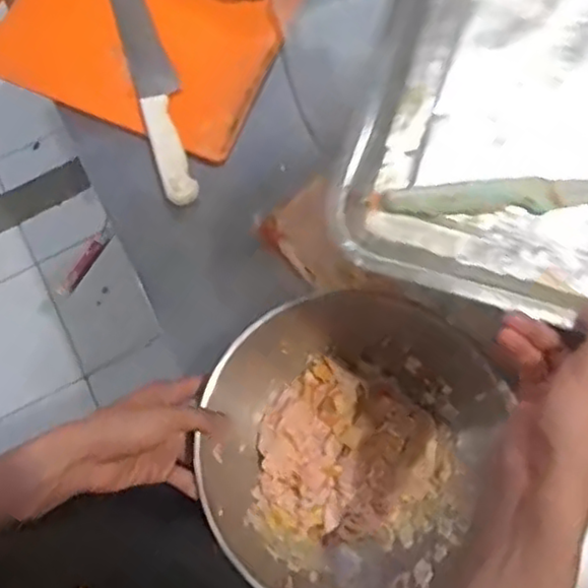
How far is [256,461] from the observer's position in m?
0.66

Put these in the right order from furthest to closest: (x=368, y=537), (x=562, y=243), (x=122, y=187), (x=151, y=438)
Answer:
(x=122, y=187) → (x=368, y=537) → (x=151, y=438) → (x=562, y=243)

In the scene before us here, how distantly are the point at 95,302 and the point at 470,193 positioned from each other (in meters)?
1.22

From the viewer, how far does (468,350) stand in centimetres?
59.0

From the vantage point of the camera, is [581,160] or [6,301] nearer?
[581,160]

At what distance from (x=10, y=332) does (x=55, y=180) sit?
385mm

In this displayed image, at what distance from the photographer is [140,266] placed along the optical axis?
0.72 meters

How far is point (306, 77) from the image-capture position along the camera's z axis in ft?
2.51

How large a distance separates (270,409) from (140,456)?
0.14 metres

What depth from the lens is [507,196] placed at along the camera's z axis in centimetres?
48.0

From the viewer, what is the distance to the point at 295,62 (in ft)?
2.54

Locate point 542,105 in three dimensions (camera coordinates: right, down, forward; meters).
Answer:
(0.174, -0.133, 0.494)

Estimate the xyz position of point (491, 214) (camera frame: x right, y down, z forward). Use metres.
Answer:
(0.135, -0.055, 0.486)

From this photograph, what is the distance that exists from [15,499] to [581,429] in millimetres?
401

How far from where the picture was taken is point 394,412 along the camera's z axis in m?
0.65

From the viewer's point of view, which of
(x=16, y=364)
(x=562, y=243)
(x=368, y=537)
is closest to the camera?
(x=562, y=243)

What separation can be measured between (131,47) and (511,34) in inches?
17.53

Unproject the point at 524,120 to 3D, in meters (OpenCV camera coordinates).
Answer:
(0.161, -0.122, 0.494)

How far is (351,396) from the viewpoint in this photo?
0.65 metres

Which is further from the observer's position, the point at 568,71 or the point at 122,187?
the point at 122,187

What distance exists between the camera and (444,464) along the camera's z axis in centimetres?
66.3

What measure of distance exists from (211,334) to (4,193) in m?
1.17

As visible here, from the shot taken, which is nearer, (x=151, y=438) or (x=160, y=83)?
(x=151, y=438)
